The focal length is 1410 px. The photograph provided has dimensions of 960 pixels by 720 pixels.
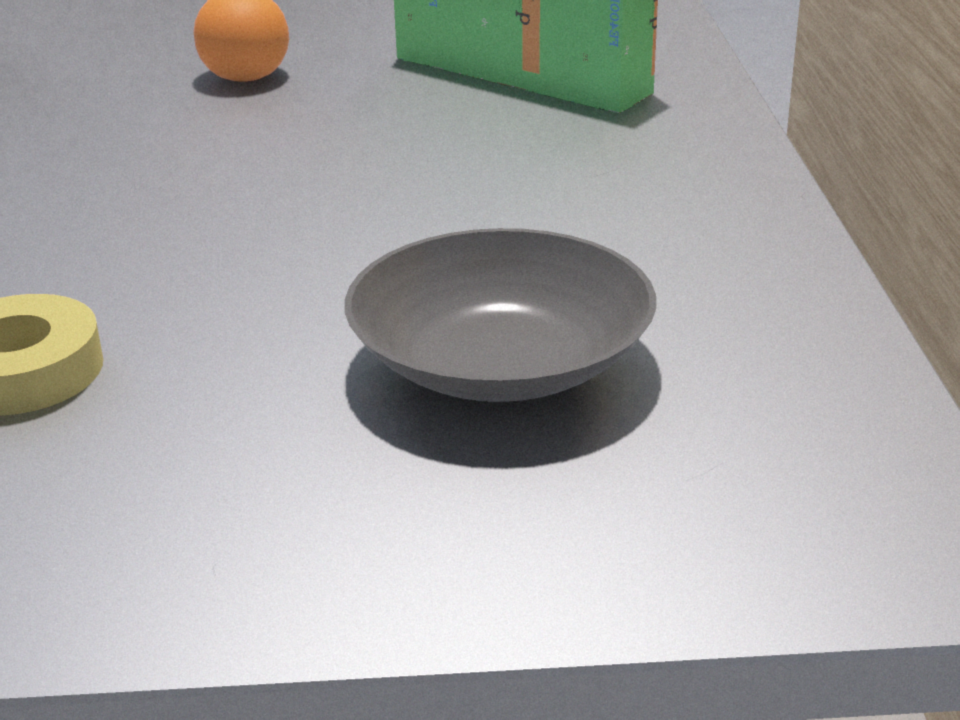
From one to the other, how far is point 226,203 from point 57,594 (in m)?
0.32

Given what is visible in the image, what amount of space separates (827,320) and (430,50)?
391 millimetres

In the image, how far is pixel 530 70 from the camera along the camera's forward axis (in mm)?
881

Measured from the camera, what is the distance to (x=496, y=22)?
0.88 meters

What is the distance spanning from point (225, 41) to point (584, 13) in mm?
225

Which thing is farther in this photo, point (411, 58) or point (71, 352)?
point (411, 58)

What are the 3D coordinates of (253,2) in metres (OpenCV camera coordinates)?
(-0.142, -0.225, 0.887)

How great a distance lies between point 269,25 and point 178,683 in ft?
1.77

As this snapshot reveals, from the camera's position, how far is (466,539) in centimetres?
50.9

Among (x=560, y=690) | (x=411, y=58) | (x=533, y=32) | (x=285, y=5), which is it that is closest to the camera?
(x=560, y=690)

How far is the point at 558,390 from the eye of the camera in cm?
56.4

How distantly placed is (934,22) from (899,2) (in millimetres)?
98

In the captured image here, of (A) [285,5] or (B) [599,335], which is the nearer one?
(B) [599,335]

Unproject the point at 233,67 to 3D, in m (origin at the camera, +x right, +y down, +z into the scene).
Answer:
(-0.156, -0.185, 0.891)

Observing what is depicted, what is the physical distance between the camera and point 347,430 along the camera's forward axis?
0.57 metres

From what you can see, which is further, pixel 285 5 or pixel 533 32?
pixel 285 5

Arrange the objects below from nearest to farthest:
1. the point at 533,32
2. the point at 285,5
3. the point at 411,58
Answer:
the point at 533,32, the point at 411,58, the point at 285,5

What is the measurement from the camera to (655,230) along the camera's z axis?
2.358 feet

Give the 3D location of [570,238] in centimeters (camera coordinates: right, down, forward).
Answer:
(4.1, -5.6, 64.4)

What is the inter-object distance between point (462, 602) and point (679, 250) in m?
0.28

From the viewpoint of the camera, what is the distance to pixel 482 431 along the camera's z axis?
567mm

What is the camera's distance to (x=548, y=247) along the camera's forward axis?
648 mm

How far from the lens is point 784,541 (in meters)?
0.50
